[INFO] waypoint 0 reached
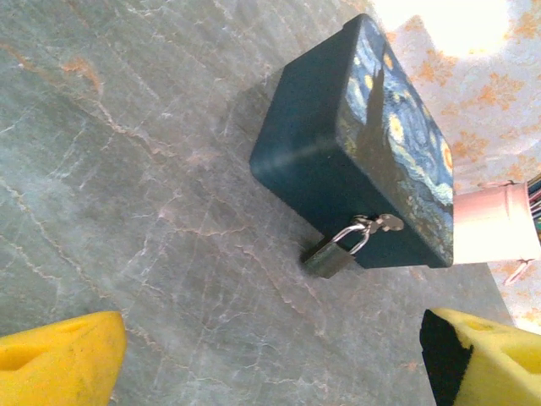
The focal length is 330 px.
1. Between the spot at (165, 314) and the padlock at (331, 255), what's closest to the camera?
the spot at (165, 314)
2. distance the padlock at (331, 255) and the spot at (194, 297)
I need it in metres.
0.105 meters
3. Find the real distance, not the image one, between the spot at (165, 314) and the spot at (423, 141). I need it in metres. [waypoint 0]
0.233 meters
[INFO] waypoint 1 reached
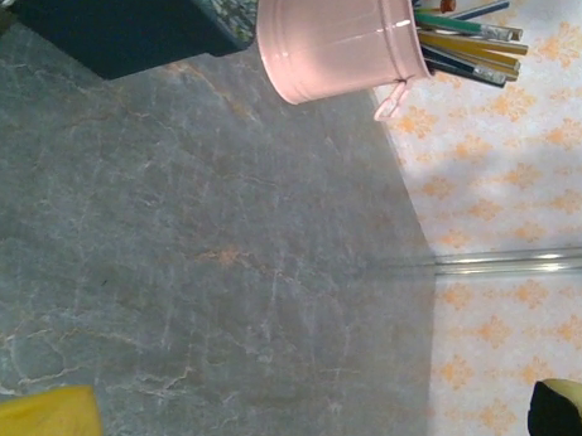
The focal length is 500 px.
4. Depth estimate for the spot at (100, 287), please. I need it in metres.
0.220 meters
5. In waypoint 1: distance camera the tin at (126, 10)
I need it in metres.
0.184 meters
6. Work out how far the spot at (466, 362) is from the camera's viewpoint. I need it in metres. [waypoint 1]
0.819 meters
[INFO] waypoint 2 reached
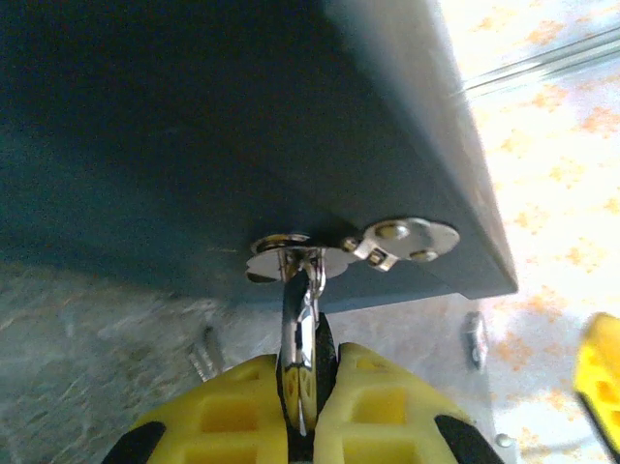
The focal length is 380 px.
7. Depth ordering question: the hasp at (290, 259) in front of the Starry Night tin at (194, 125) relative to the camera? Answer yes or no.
no
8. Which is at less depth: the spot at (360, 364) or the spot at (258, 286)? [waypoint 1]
the spot at (258, 286)
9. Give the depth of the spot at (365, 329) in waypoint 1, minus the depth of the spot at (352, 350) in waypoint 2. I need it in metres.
0.432 meters
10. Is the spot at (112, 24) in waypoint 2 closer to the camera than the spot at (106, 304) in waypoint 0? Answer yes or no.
yes
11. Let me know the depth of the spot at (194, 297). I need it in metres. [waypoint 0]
0.183 meters
